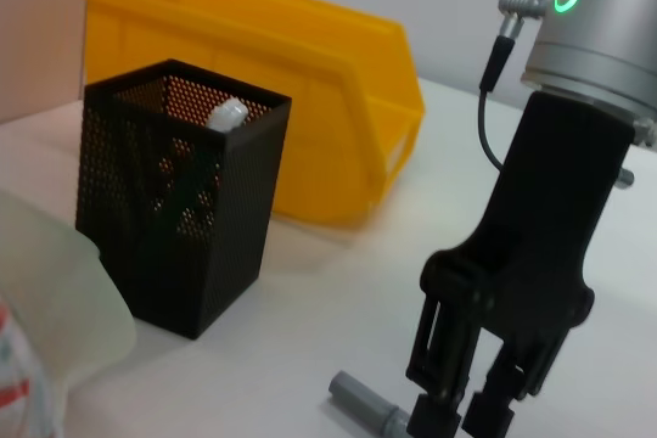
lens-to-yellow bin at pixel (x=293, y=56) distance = 43.8 cm
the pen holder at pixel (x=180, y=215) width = 9.5 cm
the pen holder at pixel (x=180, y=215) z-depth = 33.7 cm
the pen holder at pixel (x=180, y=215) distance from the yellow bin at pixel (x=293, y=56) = 14.2 cm
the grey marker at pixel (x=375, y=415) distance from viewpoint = 32.6 cm
